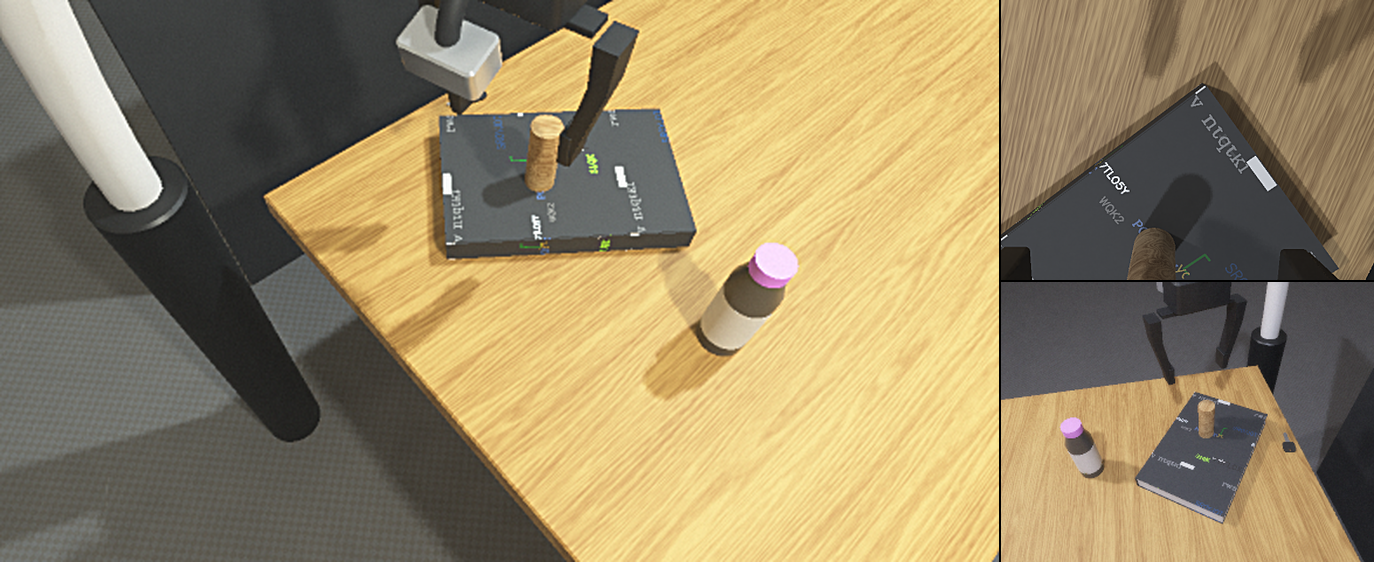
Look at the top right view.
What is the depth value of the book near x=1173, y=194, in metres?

Roughly 0.223 m from the viewpoint.

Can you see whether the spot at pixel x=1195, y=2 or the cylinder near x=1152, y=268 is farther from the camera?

The spot at pixel x=1195, y=2 is farther.

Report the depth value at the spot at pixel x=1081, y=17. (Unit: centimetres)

I'd estimate 22.1 cm.

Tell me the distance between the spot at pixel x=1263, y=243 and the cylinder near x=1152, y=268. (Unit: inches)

3.4 in

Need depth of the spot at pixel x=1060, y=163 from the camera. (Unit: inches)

Depth: 9.5 in.

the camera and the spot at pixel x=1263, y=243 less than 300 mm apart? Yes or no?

yes

